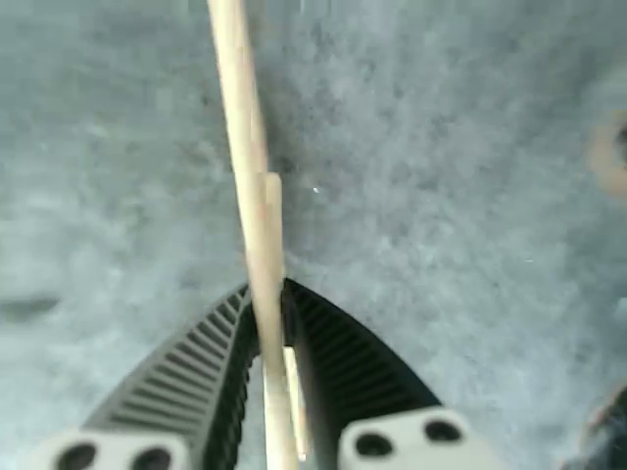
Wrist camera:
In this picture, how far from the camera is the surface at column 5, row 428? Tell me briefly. Along the camera's viewing axis, the surface at column 5, row 428 is 17.9 cm out.
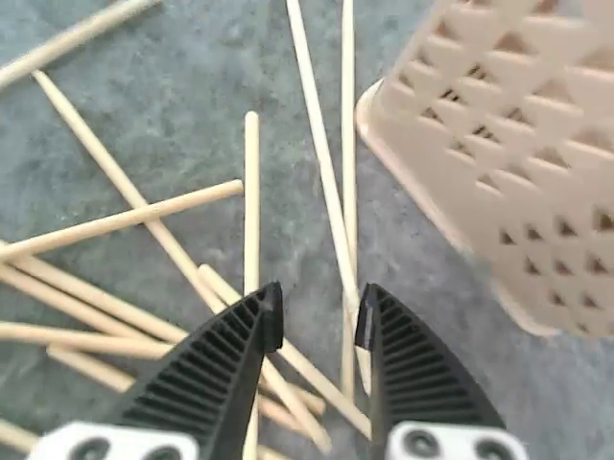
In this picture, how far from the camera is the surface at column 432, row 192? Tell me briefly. Along the camera's viewing axis, the surface at column 432, row 192 is 19.2 cm out.
